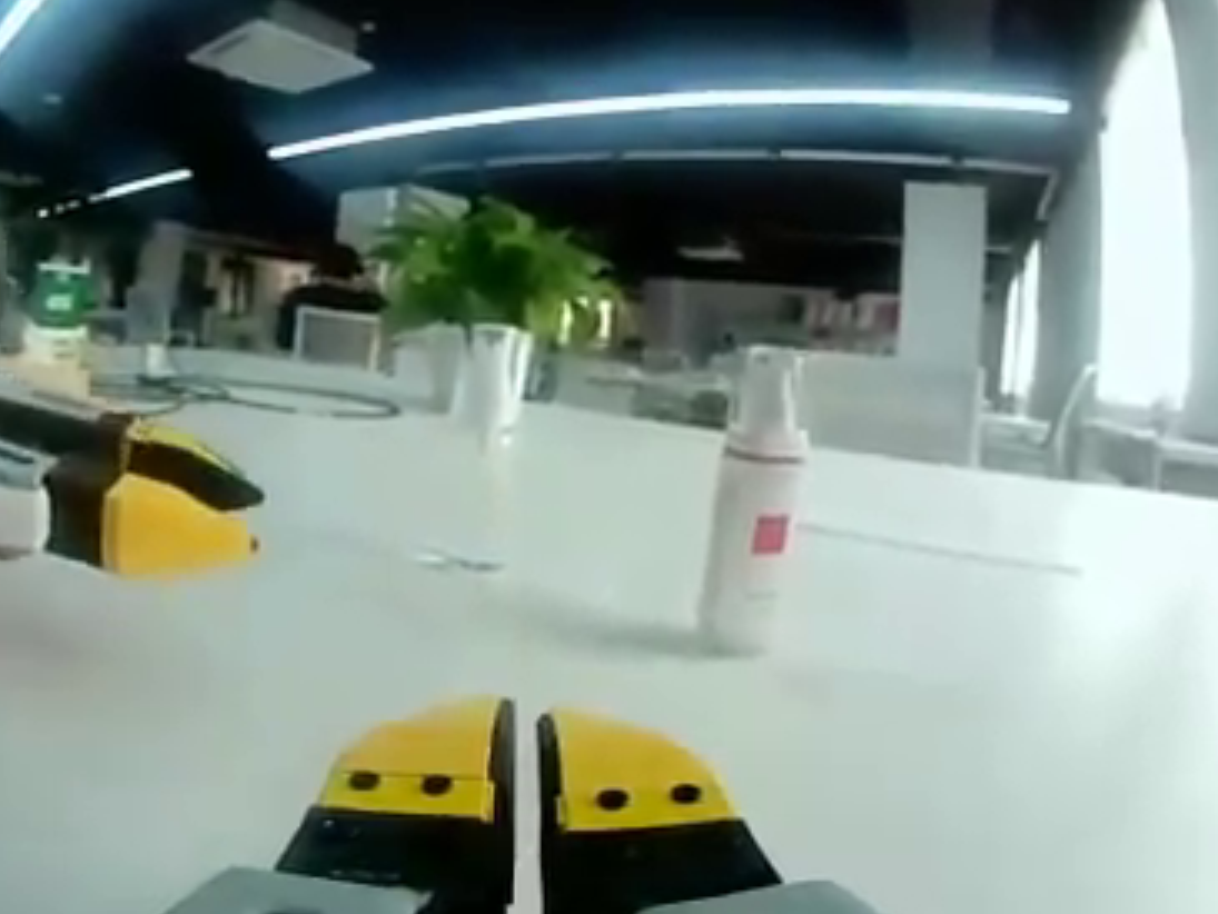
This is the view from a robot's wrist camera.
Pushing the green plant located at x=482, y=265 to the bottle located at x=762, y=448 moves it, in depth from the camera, closer
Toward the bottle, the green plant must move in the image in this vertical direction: down.
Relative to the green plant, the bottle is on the right in the image.
